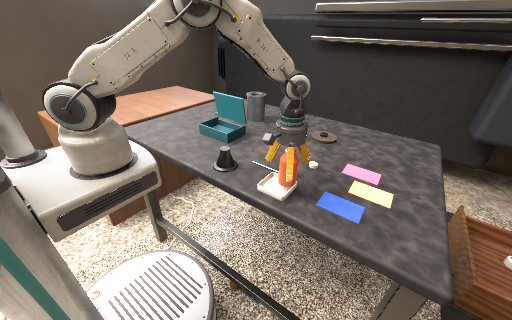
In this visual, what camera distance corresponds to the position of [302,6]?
2780 mm

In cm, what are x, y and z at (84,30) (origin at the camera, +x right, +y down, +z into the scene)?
(-189.1, -142.8, 238.2)

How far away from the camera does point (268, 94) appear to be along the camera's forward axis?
2846mm

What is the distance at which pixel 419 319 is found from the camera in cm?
110.0

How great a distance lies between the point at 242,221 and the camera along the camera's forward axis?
162.0 cm

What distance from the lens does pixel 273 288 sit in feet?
3.957

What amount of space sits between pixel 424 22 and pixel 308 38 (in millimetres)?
1007

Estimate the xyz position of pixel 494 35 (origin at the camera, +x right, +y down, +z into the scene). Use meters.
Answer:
(1.722, -0.899, 1.559)

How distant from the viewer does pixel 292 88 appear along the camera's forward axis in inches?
19.54

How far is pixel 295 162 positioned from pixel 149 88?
3.241m

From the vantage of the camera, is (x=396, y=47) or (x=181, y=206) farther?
(x=396, y=47)

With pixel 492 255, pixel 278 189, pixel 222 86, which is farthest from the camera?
pixel 222 86

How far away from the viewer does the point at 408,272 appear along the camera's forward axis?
462 mm

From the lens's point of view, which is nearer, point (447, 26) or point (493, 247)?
point (493, 247)

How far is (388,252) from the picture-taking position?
0.502 m

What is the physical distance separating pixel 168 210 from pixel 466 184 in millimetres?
2812

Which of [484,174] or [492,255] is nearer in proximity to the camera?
[492,255]

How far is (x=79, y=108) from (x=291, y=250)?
1.342 m

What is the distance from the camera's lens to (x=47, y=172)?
0.527m

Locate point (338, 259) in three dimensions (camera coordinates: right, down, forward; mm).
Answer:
(526, 634, 1376)

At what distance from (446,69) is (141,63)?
230.5 centimetres

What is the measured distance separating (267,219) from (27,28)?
284.7cm

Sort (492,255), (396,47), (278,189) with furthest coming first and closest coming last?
(396,47) > (492,255) > (278,189)
